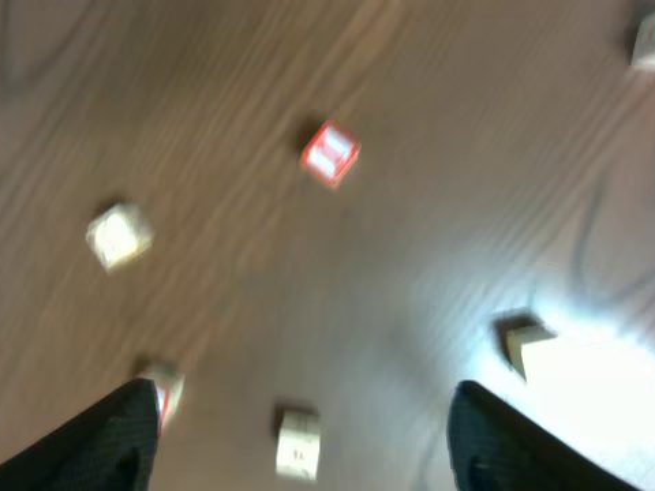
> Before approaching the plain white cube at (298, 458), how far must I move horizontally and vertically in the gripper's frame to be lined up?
0.001 meters left, 0.216 meters down
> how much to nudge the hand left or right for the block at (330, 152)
0.021 meters right
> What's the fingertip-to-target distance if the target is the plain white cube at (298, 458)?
0.266 meters
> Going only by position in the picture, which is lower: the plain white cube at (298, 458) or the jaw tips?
The plain white cube at (298, 458)
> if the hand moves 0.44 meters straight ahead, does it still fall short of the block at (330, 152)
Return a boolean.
False
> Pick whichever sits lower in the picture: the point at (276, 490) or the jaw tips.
The point at (276, 490)
